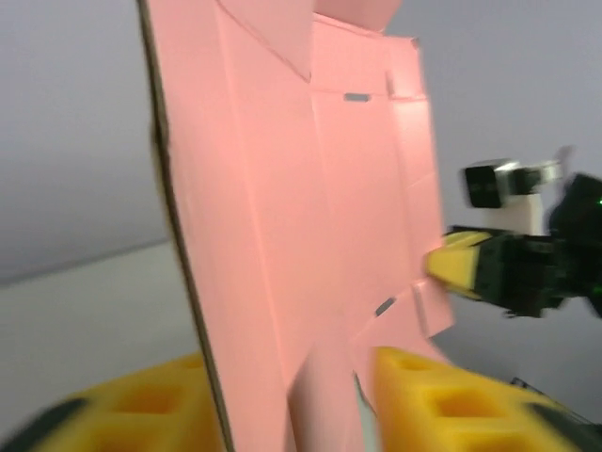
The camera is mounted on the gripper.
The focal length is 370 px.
Question: Compute the depth of the spot at column 445, row 142 in camera coordinates.
a. 42 cm
b. 71 cm
Answer: b

Question: Relative to the camera, is the spot at column 65, row 40 farther off than the spot at column 336, row 100?
a. No
b. Yes
Answer: b

Question: How far away does the spot at column 495, row 291 sit from the point where this was shot?
a. 9 cm
b. 16 cm
c. 28 cm
Answer: c

Question: How far is the spot at column 68, row 282 from me, looking through this camera?
a. 40 cm
b. 57 cm
Answer: b

Question: Looking at this photo, what's the depth of the spot at column 435, row 399?
a. 15 cm
b. 7 cm
Answer: b

Question: How far into the scene is the spot at column 34, row 272, counting from the camera?
a. 58 cm
b. 34 cm
c. 168 cm
d. 98 cm
Answer: a

Question: Measure the straight-line distance from the spot at column 65, row 40 to the spot at column 336, row 100.
a. 49 cm
b. 30 cm
Answer: a

